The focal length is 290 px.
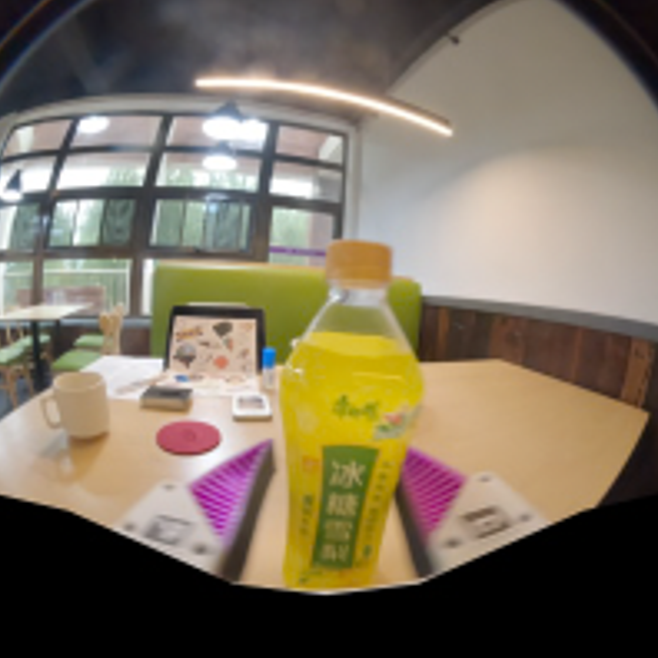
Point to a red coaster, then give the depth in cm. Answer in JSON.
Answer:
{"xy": [187, 440], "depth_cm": 32.1}

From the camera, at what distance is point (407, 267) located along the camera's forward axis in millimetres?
2054

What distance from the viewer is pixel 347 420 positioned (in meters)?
0.10

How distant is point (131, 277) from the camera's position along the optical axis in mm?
2538

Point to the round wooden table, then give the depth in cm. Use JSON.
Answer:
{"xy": [536, 427], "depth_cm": 40.1}

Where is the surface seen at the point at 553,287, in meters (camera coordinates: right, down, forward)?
(0.941, -0.176, 0.932)

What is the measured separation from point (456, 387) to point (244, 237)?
284.8cm

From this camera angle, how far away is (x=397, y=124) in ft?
6.94

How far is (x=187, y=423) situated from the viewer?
0.36m

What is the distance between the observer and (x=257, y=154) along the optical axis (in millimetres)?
2803

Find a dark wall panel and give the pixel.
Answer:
[603,353]

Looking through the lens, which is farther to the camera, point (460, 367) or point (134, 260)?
point (134, 260)

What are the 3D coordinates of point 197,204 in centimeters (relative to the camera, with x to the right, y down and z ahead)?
(-141.2, -134.6, 269.5)

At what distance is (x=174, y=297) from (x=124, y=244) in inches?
85.08

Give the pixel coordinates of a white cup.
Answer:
(81,403)

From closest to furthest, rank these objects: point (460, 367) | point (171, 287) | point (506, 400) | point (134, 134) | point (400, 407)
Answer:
point (400, 407), point (506, 400), point (460, 367), point (171, 287), point (134, 134)

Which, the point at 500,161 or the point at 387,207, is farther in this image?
the point at 387,207

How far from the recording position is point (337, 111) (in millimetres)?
2733

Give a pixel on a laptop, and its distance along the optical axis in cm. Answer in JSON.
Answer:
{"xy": [211, 340], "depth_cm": 65.8}

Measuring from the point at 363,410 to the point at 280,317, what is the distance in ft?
3.89

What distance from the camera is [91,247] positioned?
2238 mm

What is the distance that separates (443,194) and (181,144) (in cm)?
281.2
